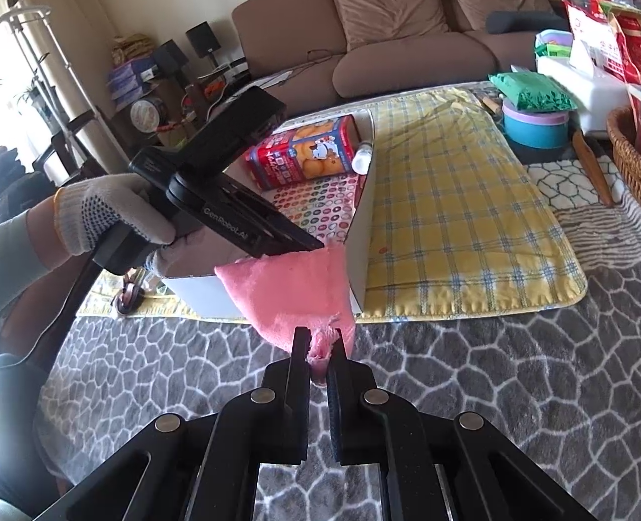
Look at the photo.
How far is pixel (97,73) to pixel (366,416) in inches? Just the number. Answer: 93.3
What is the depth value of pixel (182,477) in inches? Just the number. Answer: 2.1
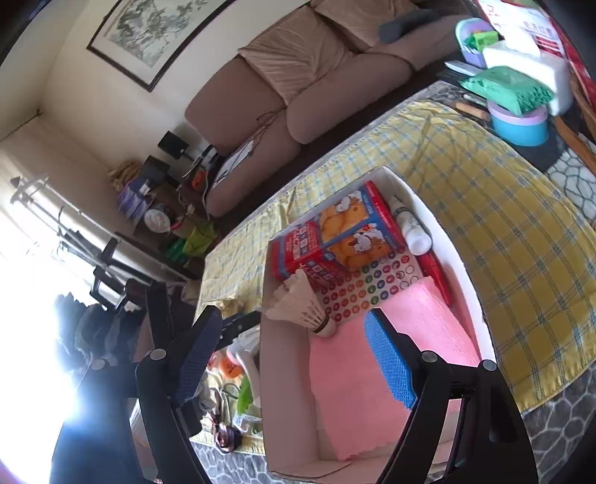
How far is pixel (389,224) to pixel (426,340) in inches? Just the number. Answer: 4.8
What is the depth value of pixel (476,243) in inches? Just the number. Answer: 7.5
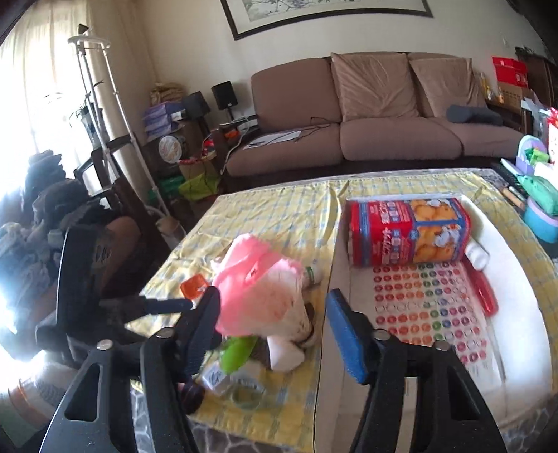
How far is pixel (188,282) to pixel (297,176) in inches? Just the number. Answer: 33.1
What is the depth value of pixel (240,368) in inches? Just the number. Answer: 7.1
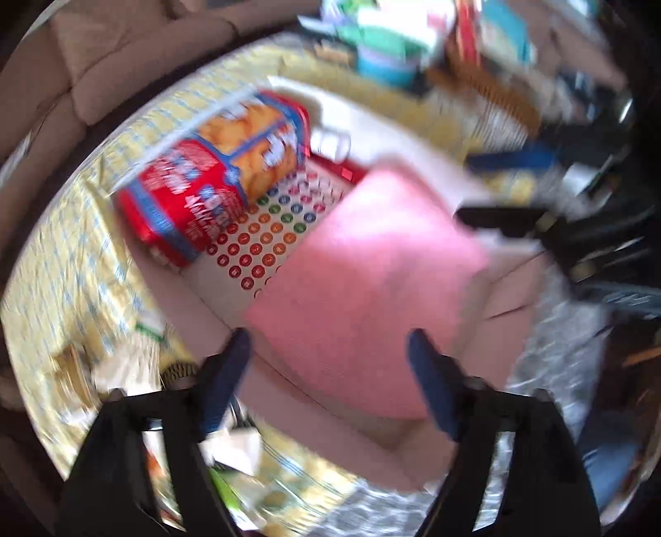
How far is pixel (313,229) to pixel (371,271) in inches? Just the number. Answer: 2.5
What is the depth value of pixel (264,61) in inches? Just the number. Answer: 13.6
